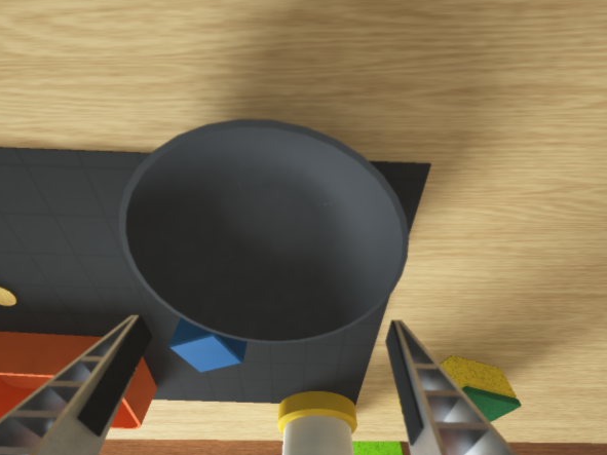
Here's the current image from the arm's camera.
Q: Say the depth of the block at (205, 347). Report lengths in mm.
A: 188
Q: Between the bowl at (263, 231) and the surface at (196, 415), what's the distance? Report lengths in mm.
A: 307
Q: the bowl at (263, 231) or the tray at (41, 363) nearer to camera
A: bowl
